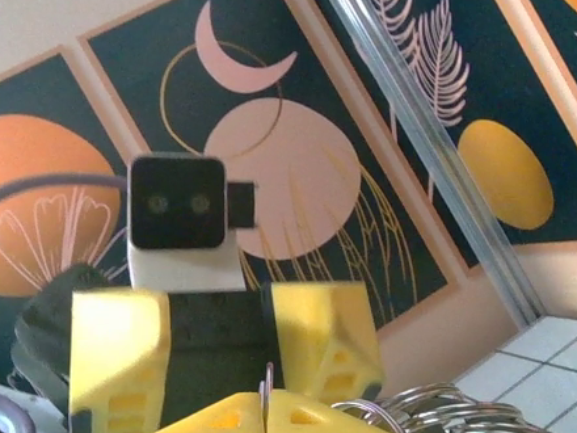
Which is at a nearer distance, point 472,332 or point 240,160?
point 240,160

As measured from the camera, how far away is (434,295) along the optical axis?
0.851 meters

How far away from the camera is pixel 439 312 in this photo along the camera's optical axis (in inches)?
33.44

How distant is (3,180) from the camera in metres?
0.717

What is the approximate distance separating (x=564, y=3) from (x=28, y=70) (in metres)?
0.692

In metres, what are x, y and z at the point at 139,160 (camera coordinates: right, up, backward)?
(-0.064, 0.024, -0.219)

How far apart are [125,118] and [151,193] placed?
1.951ft

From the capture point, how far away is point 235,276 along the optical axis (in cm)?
22.5

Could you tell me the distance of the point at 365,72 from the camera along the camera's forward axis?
863 mm

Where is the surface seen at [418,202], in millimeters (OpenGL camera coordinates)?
(212, 22, -862)

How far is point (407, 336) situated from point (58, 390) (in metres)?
0.652

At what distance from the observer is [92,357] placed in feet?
0.438

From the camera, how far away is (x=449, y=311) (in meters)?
0.853

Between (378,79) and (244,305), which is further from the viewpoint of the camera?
(378,79)

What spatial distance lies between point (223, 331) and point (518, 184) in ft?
2.192

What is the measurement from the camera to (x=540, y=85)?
63.8 cm

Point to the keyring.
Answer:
(453, 421)

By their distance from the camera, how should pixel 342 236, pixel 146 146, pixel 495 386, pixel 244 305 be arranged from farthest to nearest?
pixel 342 236
pixel 146 146
pixel 495 386
pixel 244 305
